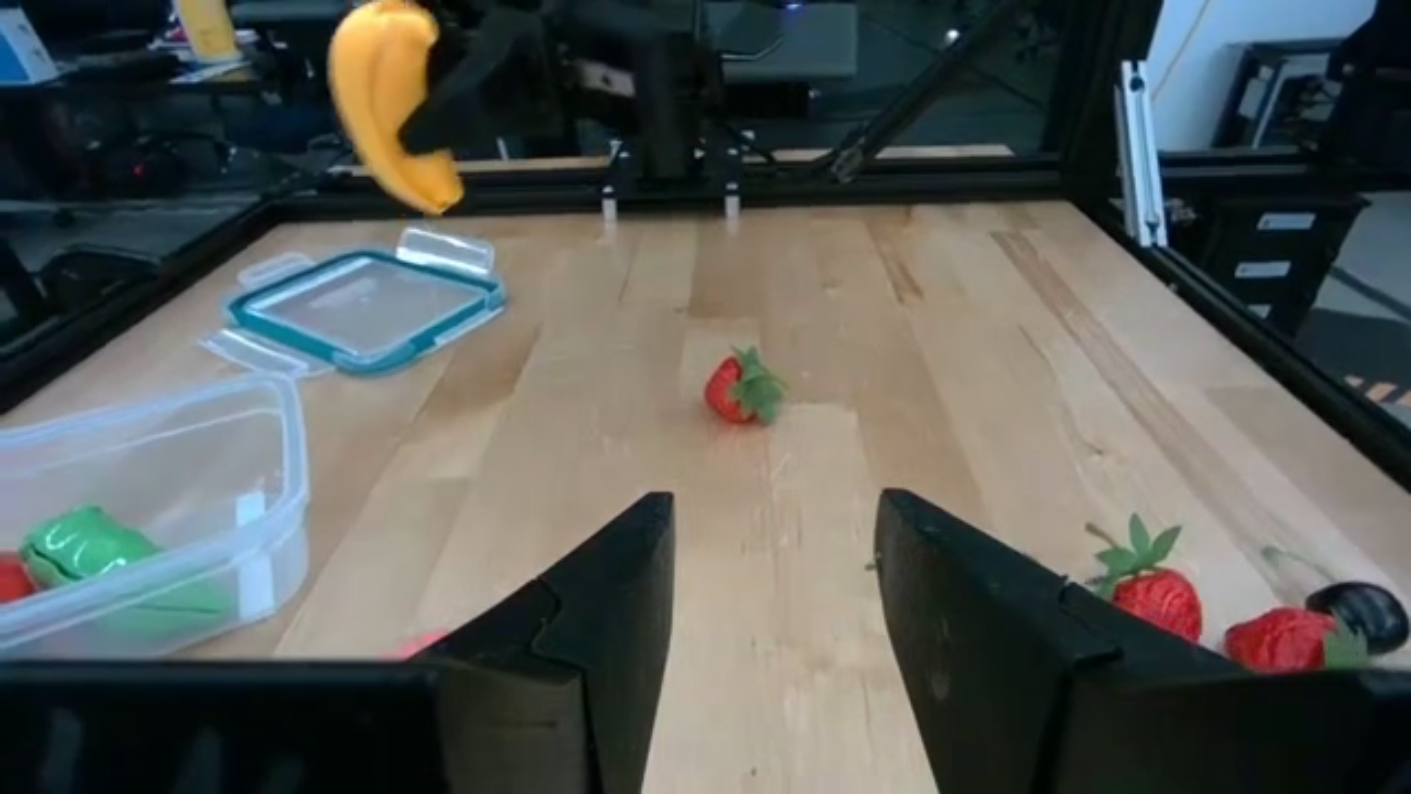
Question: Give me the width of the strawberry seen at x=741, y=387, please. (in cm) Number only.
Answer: 3.8

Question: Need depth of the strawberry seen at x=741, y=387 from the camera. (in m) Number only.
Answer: 0.357

